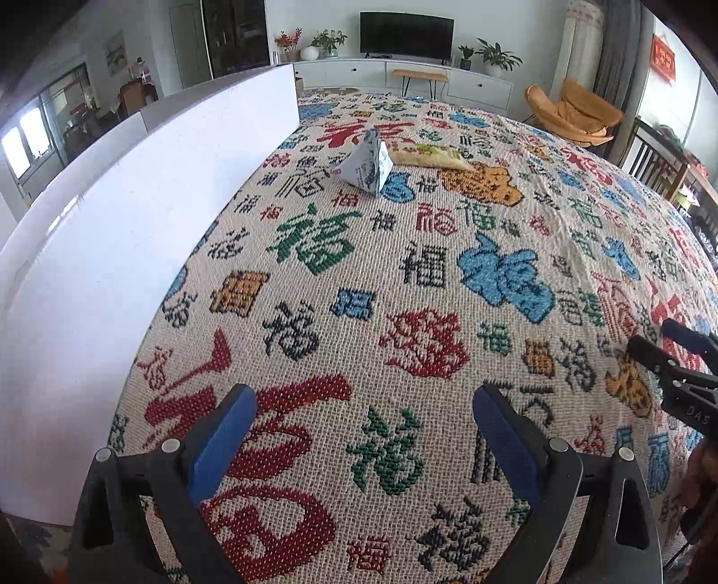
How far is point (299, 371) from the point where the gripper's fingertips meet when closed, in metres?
0.03

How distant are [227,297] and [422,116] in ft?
1.30

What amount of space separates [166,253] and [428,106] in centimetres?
47.9

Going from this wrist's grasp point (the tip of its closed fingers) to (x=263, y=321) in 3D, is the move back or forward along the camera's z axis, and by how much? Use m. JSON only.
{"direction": "forward", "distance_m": 0.022}

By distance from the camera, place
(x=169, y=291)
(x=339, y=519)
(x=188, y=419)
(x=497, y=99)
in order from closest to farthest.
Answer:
(x=339, y=519) < (x=188, y=419) < (x=169, y=291) < (x=497, y=99)

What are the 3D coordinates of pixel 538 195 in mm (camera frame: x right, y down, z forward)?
(188, -121, 235)

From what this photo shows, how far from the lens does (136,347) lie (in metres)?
0.14

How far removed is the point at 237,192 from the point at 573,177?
43.2 cm

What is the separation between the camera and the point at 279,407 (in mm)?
126

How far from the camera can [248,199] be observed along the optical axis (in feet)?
0.72

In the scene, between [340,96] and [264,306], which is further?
[340,96]

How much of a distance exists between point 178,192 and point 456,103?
2728mm

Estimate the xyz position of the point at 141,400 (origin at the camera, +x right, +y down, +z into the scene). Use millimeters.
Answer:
(-134, 55, 121)

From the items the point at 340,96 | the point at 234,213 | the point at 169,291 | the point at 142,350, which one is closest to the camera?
the point at 142,350

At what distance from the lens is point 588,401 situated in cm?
11.9

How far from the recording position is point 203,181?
174 millimetres

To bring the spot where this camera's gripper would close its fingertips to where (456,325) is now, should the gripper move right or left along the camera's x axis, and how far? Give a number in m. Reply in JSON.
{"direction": "right", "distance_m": 0.053}

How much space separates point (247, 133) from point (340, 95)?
0.35 meters

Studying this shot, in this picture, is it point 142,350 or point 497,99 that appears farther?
point 497,99

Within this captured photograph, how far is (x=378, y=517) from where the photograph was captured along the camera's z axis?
3.82 inches

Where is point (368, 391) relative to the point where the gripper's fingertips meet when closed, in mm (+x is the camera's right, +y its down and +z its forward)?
(3, 5, 0)

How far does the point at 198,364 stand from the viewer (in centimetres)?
13.6

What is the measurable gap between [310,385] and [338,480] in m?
0.05

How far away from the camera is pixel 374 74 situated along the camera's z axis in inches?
73.56

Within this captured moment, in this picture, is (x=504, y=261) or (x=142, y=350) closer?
(x=142, y=350)

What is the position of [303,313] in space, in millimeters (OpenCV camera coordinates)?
(-34, 2, 156)

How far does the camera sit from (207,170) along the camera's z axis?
0.17 metres
